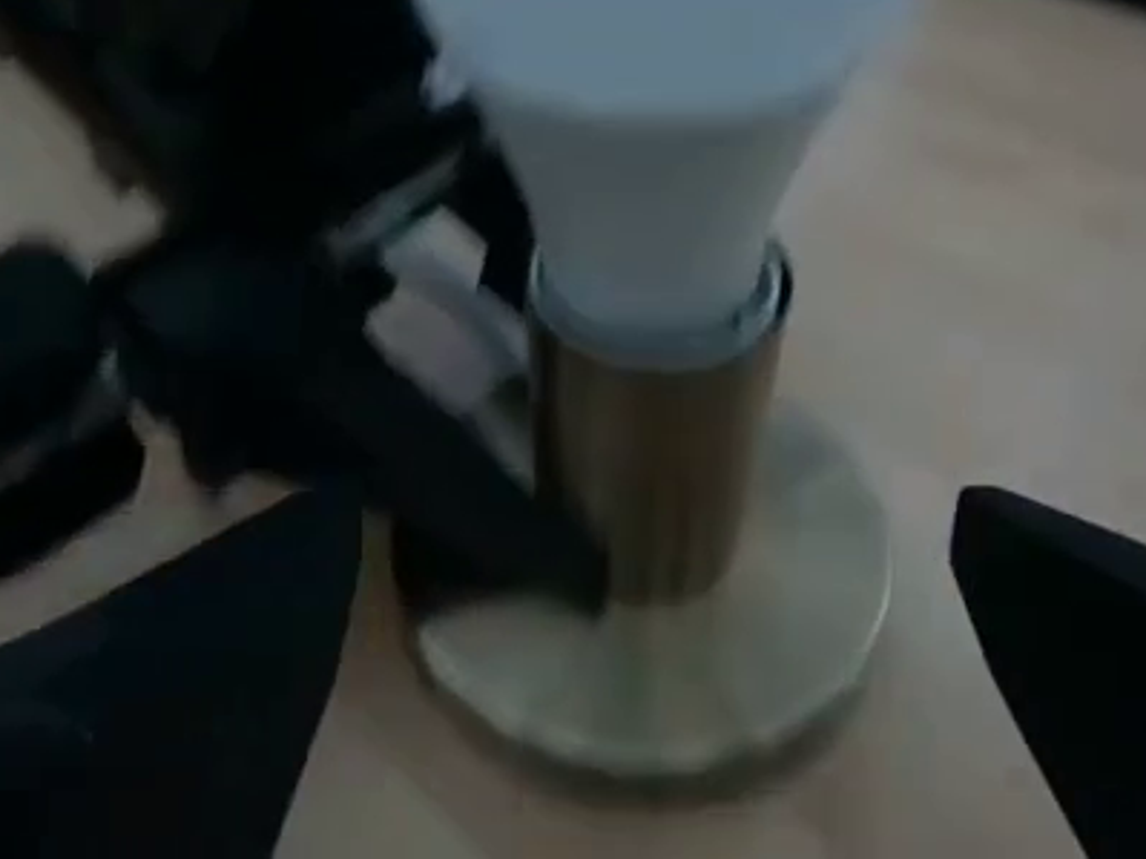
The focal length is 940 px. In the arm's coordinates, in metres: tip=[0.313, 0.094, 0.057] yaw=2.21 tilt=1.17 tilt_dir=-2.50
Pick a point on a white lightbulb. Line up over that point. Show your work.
White lightbulb: at (656, 27)
Spot straight below the gripper: (639, 785)
Offset right in the picture: about -0.002 m
Offset up in the picture: about 0.029 m
Picture right, in the arm's axes = (cos(yaw), sin(yaw)) = (cos(2.21), sin(2.21)) = (-0.597, 0.803)
Picture up, in the arm's axes = (-sin(yaw), cos(yaw)) = (-0.803, -0.597)
Move = offset right * picture right + offset up * picture up = -0.002 * (-0.597, 0.803) + 0.029 * (-0.803, -0.597) = (-0.022, -0.019) m
Target = tip + move = (0.313, 0.094) + (-0.022, -0.019) = (0.291, 0.075) m
Length of the move = sqrt((-0.022)^2 + (-0.019)^2) = 0.029 m
Lined up to begin with (within 0.02 m)? 0.029 >= 0.02, so no
